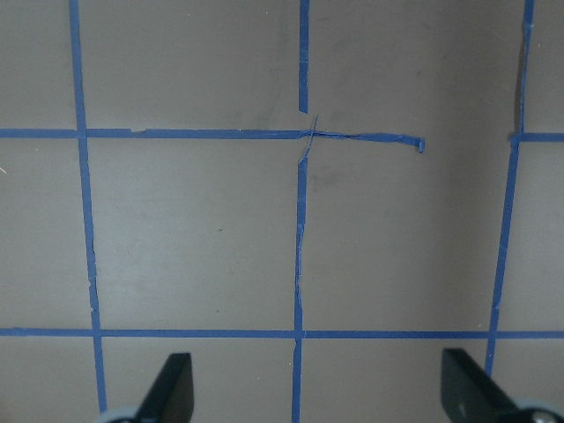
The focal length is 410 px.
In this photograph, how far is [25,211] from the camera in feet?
1.535

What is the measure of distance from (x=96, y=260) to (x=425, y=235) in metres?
0.386

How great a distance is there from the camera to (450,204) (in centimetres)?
47.0

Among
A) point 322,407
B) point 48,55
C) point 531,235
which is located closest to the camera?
point 48,55

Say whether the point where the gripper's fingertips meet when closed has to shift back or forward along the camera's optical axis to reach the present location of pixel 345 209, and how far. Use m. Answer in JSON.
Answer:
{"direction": "forward", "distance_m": 0.310}

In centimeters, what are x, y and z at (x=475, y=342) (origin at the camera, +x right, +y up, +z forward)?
(23.7, -15.9, 50.4)

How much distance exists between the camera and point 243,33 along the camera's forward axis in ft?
1.419

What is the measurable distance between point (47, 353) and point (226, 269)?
0.249 meters

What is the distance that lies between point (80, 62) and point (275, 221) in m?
0.272

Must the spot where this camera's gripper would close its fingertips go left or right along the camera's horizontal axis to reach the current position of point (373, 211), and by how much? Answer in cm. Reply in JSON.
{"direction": "right", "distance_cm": 9.1}

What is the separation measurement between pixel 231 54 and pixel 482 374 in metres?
0.399

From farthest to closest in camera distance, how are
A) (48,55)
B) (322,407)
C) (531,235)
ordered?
(322,407) > (531,235) > (48,55)

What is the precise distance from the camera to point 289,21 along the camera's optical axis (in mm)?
430

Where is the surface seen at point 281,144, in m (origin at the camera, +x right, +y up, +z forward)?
(-0.002, 0.076, 0.455)

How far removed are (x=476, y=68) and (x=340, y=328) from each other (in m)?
0.333

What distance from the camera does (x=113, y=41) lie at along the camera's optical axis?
0.433 metres

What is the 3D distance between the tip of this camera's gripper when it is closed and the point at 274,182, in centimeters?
31.8

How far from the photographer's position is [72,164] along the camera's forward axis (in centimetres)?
45.8

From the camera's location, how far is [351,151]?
45.7cm

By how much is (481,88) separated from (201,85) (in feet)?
1.000

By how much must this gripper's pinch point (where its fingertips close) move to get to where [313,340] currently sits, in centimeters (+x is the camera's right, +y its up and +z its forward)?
(2.5, -9.8, 34.1)

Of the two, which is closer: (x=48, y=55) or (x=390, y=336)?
(x=48, y=55)

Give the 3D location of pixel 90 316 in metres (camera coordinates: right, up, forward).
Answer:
(-0.233, -0.125, 0.493)

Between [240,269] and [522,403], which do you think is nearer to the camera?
[240,269]

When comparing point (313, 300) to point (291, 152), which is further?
point (313, 300)

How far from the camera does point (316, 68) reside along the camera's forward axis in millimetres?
440

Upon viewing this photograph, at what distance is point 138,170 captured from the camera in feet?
1.509
